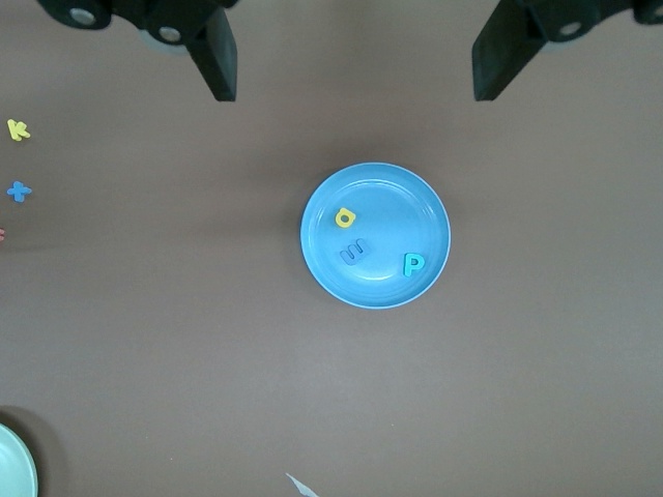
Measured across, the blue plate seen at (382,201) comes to twenty centimetres.
